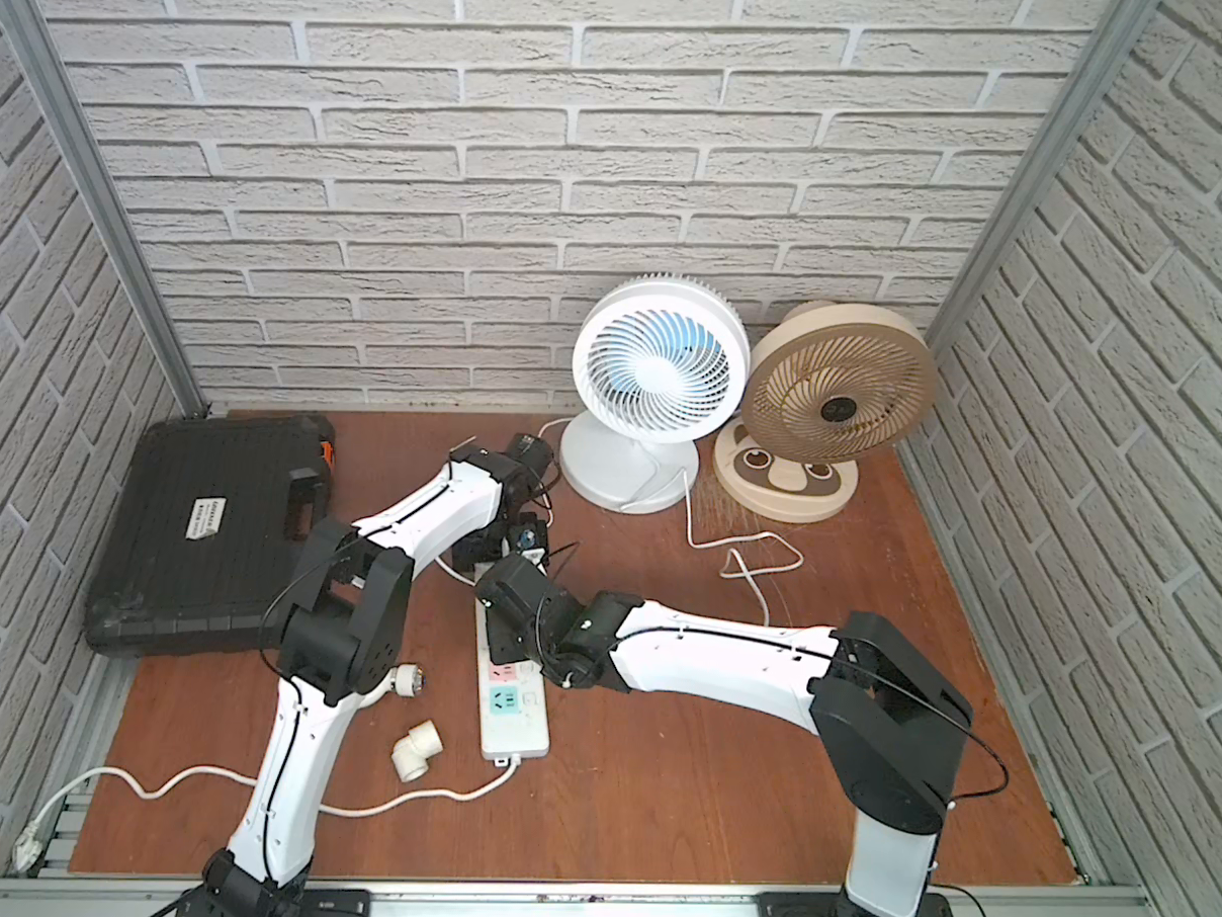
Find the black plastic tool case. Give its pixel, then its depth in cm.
(214, 525), 98.5 cm
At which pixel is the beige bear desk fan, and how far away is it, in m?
(830, 390), 0.923 m
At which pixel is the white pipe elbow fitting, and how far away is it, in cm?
(413, 754), 84.5 cm
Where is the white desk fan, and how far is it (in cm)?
(659, 360), 90.8 cm
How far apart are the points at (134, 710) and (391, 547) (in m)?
0.526
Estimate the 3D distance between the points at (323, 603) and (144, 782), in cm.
42.9
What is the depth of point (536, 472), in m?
0.877
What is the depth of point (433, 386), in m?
1.233
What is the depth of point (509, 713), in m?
0.877
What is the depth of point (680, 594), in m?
1.017
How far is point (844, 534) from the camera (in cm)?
107.9
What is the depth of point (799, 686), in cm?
49.9
